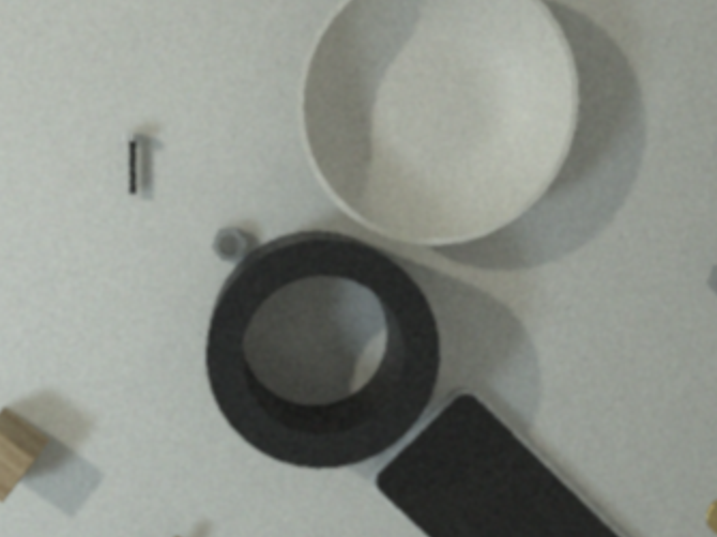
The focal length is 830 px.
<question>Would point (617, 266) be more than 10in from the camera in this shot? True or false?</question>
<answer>True</answer>
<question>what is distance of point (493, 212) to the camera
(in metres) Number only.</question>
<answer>0.417</answer>
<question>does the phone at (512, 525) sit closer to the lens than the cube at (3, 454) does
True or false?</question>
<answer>False</answer>
